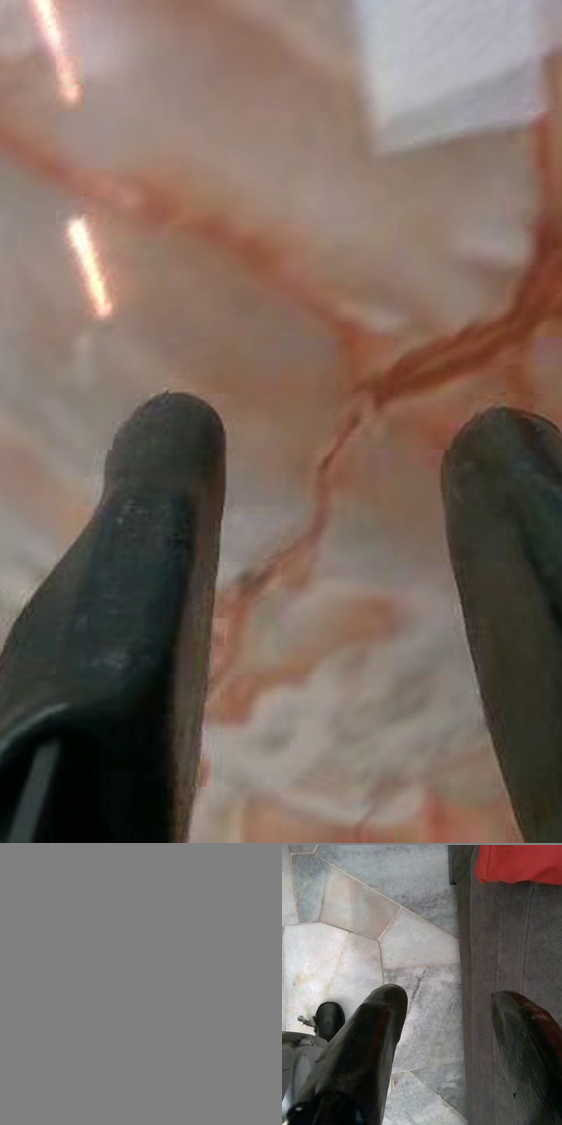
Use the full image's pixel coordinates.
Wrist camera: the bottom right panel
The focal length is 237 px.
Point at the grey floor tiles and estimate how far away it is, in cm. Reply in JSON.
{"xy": [420, 943], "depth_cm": 67.5}
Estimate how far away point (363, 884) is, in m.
0.637
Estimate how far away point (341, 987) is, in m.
0.631
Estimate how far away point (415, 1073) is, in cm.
68.8
